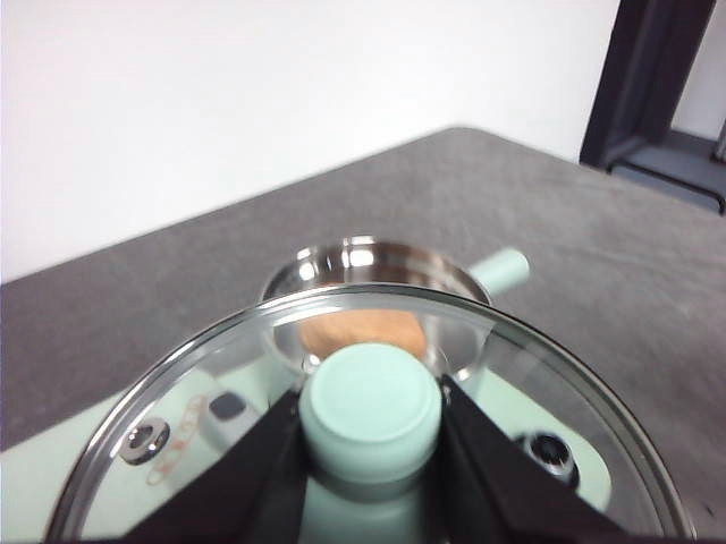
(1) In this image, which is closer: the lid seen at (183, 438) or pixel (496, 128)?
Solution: Looks like the lid seen at (183, 438).
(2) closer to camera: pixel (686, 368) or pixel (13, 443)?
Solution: It's pixel (13, 443).
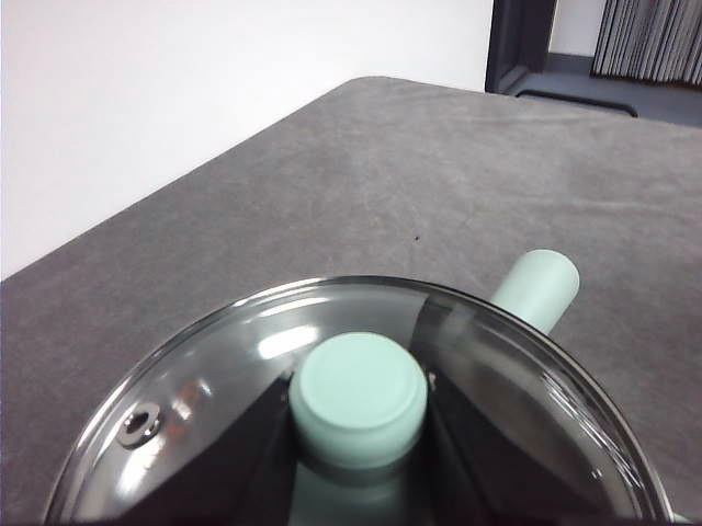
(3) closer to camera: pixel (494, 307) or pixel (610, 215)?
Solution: It's pixel (494, 307).
